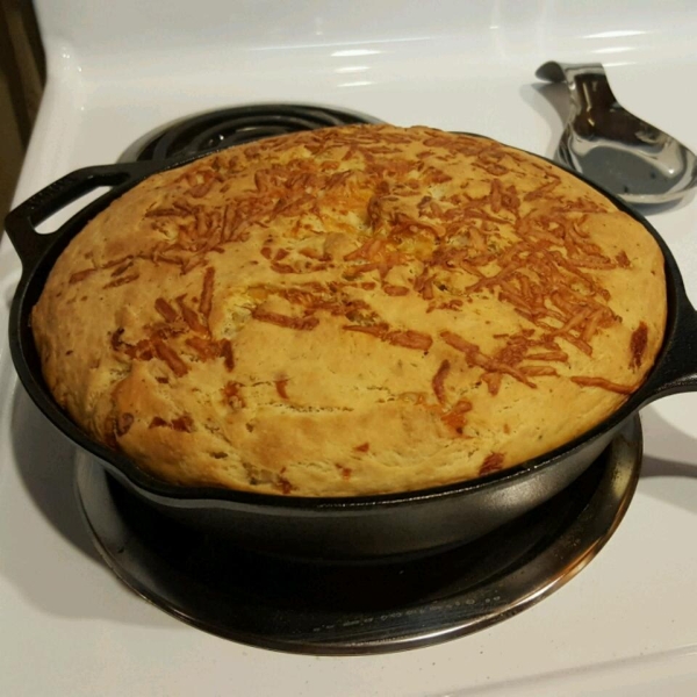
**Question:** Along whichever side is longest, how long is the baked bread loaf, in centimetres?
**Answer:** about 24.3 cm

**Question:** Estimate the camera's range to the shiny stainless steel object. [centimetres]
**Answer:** about 70.6 cm

